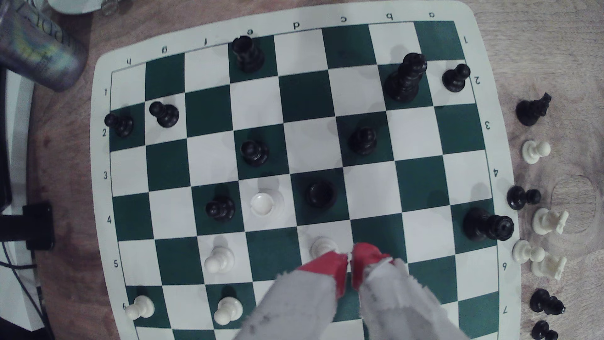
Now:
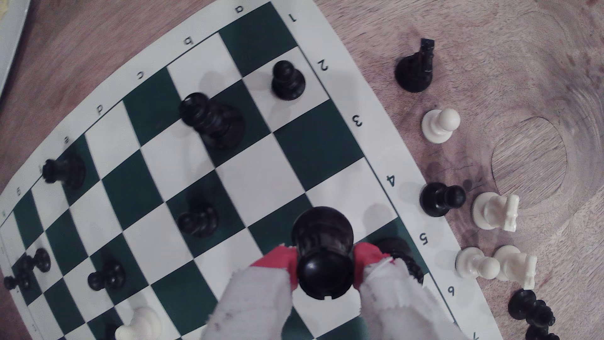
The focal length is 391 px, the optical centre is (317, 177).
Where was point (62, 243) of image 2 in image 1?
[202, 112]
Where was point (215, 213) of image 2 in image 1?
[376, 141]
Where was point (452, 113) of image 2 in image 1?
[547, 145]
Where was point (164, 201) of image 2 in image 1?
[334, 117]
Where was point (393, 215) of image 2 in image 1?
[489, 195]
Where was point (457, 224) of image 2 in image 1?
[522, 221]
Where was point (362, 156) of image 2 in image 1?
[484, 148]
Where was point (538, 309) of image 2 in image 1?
[553, 301]
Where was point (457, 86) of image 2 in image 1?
[548, 134]
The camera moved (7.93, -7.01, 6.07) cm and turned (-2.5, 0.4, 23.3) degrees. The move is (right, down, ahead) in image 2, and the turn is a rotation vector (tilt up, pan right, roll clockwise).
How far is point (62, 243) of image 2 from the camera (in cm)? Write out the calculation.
Match in image 1: (202, 112)
Lens distortion: too large to triangulate
Estimated depth: about 21.5 cm
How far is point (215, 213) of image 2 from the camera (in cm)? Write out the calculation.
Match in image 1: (376, 141)
Lens distortion: small
Corrected for the turn = (376, 141) rotated by (2.5, -0.4, -23.3) degrees = (351, 104)
Shift in x = 351 - 215 = 136 px
Pixels from centre = 351 - 317 = 34 px
Depth = (focal length * move right - pixels from centre * move ahead) / shift = (391 * 7.93 - 34 * 6.07) / 136 = (3100.63 - 206.38) / 136 = 2894.25 / 136 = 21.3 cm
